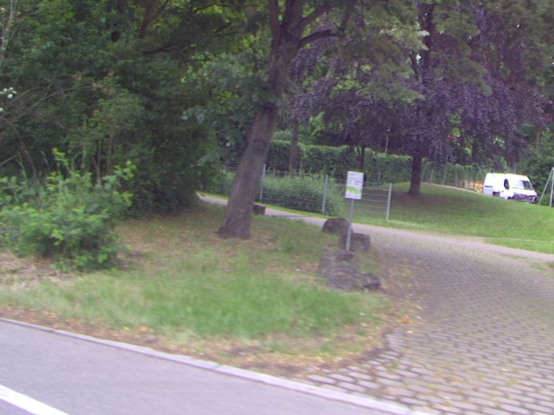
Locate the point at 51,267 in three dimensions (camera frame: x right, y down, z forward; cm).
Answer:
(-236, 61, 731)

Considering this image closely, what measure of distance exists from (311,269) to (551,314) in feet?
11.6

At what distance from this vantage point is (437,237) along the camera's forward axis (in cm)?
1949

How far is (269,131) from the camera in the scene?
1168cm

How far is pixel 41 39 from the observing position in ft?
44.3

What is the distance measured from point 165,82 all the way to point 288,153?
100 feet

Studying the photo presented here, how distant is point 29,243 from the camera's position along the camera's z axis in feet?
25.1

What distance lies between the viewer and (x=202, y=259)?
880 cm

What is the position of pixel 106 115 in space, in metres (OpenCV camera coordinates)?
(-2.93, -1.57, 11.72)

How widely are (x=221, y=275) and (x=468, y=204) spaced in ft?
69.2

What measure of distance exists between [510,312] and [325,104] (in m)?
21.4

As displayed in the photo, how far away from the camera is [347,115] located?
87.6 ft

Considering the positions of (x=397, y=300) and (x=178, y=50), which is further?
(x=178, y=50)

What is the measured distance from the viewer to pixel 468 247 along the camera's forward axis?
16838mm

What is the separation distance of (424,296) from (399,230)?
12.1 metres

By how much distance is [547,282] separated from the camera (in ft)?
38.0

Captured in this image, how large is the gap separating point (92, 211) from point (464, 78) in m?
8.79

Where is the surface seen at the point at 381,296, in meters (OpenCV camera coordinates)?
(1.33, 1.08, 7.90)

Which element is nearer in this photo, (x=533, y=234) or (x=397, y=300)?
(x=397, y=300)

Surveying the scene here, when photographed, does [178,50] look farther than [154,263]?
Yes

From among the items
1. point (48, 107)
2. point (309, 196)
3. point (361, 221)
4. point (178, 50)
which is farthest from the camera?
point (309, 196)

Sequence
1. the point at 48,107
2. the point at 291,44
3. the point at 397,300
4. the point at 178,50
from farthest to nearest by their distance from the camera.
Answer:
the point at 178,50, the point at 48,107, the point at 291,44, the point at 397,300

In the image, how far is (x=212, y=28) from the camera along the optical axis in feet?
53.0
